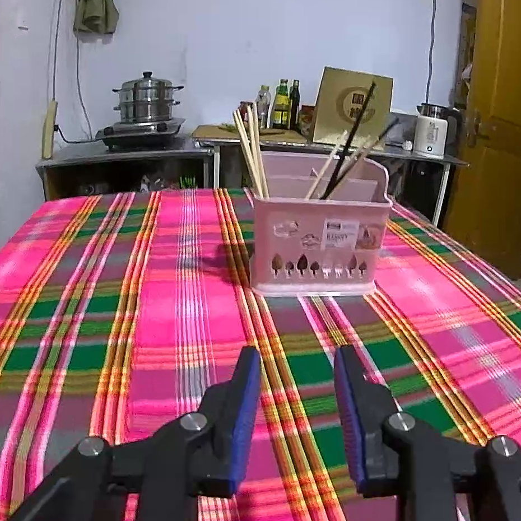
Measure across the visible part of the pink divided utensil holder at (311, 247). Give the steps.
True span ≈ 13.9 cm
Edges: (254, 223), (385, 229)
Span in pixels = √((385 − 254)² + (229 − 223)²) = 131 px
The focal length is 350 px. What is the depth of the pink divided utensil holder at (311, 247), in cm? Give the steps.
Depth = focal length × true span / span in pixels = 350 × 13.9 / 131 = 37.1 cm
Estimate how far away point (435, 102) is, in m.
1.691
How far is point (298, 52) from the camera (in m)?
1.465
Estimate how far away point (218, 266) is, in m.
0.426
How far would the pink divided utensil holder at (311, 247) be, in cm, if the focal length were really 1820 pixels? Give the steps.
Depth = focal length × true span / span in pixels = 1820 × 13.9 / 131 = 193.1 cm
